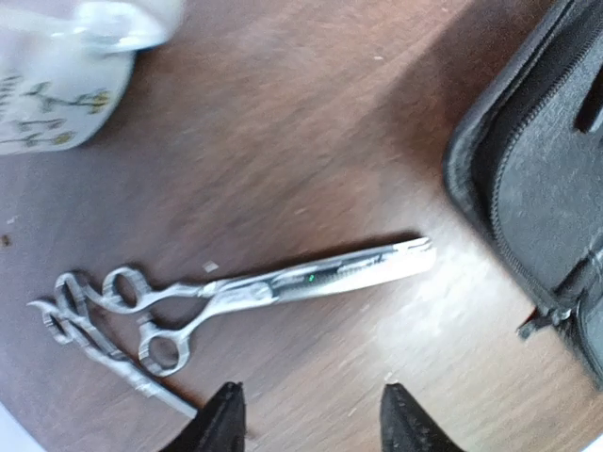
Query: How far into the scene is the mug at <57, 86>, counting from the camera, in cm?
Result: 7.5
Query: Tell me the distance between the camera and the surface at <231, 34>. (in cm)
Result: 10.6
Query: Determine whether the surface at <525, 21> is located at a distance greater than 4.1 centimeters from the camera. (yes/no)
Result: yes
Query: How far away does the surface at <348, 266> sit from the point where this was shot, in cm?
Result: 12.3
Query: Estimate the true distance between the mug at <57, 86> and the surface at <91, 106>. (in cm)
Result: 2.3
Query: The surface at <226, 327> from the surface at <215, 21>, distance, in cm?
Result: 13.3
